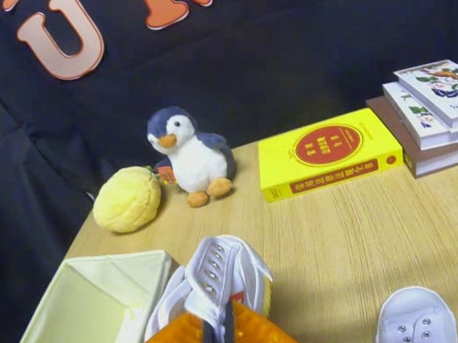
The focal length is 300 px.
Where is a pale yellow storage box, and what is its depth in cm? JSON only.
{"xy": [84, 315], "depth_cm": 36.3}
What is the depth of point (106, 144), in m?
1.01
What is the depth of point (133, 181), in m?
0.62
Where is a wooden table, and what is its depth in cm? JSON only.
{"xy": [446, 243], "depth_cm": 29.9}
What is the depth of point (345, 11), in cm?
53.7
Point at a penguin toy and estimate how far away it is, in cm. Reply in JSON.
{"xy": [194, 155], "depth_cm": 58.6}
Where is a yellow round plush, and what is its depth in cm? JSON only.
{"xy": [127, 199], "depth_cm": 60.3}
